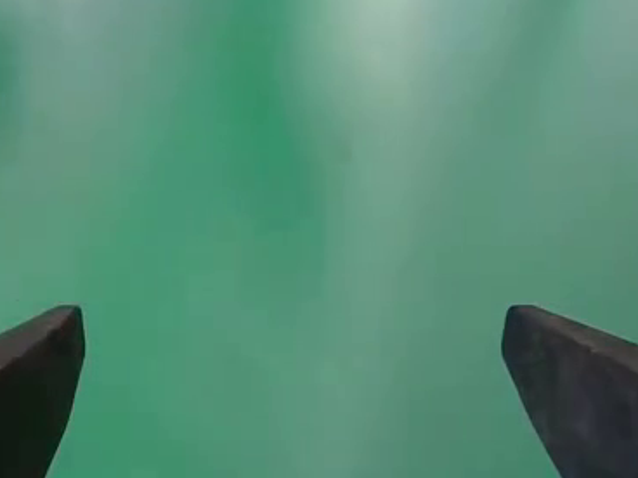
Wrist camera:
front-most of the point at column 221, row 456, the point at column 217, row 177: point at column 221, row 456
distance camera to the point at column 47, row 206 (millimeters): 253
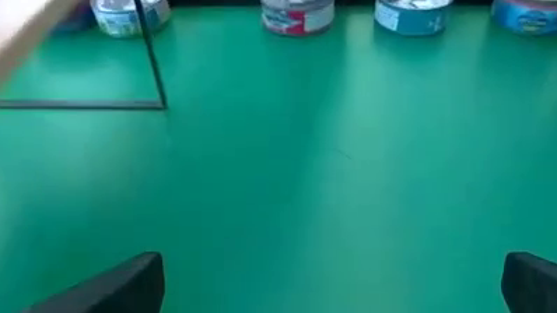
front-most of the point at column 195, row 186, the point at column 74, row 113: point at column 195, row 186
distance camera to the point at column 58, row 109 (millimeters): 435
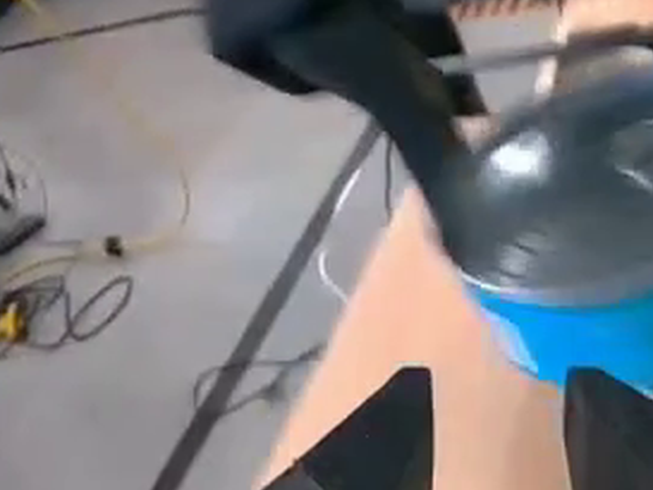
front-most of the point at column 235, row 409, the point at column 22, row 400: point at column 235, row 409
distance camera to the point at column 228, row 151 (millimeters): 2698
